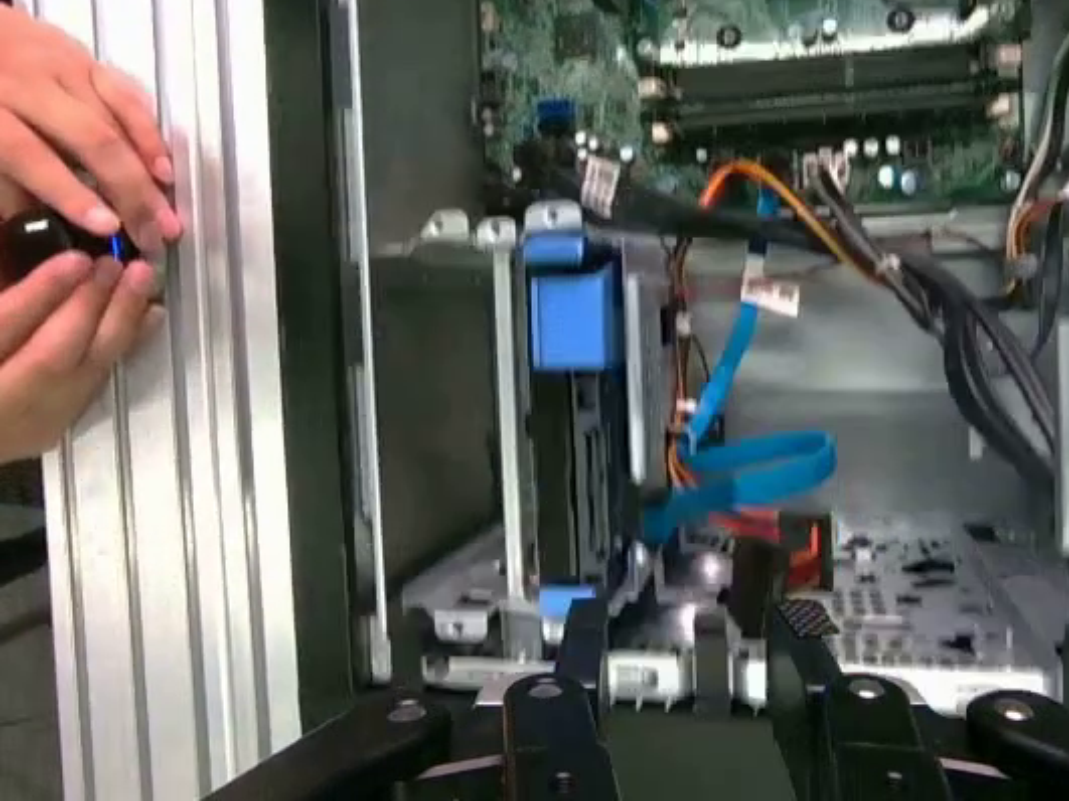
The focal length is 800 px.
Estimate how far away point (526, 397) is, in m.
0.248
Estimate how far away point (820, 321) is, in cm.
37.8
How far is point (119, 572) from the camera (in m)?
0.459
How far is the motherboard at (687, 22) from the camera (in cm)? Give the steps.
Physical size ≈ 24.7 cm
Opposite edges: (480, 22), (1025, 22)
Apparent size = 1025 - 480 = 545 px
Distance = focal length · physical size / apparent size = 800 · 24.7 / 545 = 36.3 cm
